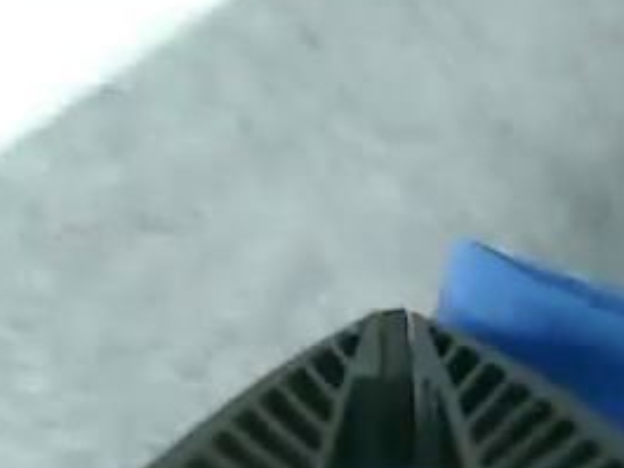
How much distance separates the camera from pixel (227,375), in centimeters? Digits only. Answer: 25.3
how far away is pixel (545,194) from pixel (217,203)
Answer in centimeters. Digits only. Answer: 8.4
What depth would a depth sensor at the camera report for pixel (217,203), in centimeters? Digits only. Answer: 27.2
Tell me: pixel (304,212) or pixel (48,111), which is nearer the camera? Answer: pixel (304,212)
